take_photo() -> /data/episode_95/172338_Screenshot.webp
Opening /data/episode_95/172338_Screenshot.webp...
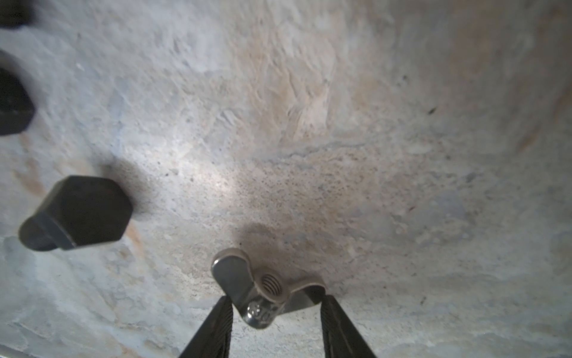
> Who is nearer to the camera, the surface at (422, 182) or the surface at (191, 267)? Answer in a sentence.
The surface at (422, 182) is nearer.
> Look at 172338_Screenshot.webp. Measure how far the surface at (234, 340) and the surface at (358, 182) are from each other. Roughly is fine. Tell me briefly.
Straight line: 11 cm.
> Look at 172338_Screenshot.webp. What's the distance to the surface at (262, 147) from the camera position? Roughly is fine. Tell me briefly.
8 cm or so.
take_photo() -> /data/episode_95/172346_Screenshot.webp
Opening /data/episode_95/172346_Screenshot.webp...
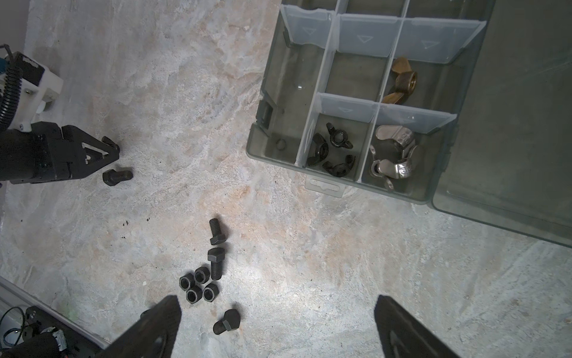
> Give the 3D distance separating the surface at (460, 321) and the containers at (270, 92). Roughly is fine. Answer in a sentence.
The distance is about 34 cm.
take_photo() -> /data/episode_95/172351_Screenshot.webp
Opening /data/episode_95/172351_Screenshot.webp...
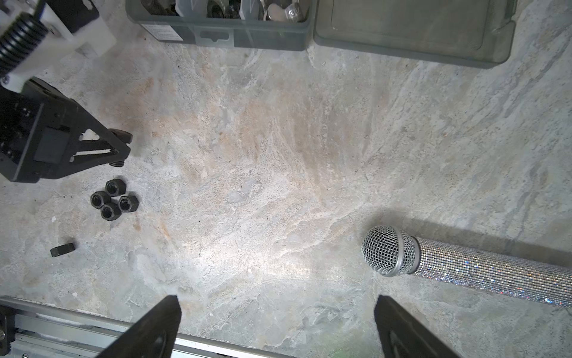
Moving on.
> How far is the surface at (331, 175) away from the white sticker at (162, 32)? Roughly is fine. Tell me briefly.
25 cm or so.
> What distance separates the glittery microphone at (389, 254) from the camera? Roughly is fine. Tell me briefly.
20 cm.
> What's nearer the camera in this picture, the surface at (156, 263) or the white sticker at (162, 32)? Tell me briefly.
The white sticker at (162, 32), it seems.
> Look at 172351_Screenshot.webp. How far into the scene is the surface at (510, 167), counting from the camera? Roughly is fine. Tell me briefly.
Roughly 22 cm.
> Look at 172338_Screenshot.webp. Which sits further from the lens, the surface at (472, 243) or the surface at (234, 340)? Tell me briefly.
The surface at (234, 340), by depth.
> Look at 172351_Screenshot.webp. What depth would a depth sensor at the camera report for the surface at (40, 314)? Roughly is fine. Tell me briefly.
Approximately 32 cm.
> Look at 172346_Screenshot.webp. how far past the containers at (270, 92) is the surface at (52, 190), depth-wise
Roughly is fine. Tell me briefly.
About 16 cm.
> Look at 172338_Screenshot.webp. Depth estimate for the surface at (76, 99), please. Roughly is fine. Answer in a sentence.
It's roughly 8 cm from the lens.
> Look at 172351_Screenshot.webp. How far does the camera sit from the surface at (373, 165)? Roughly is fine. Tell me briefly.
24 cm or so.
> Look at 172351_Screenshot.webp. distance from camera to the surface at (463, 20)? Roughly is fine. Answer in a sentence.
Its depth is about 22 cm.
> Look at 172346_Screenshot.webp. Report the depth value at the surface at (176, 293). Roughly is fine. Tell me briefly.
Depth: 33 cm.
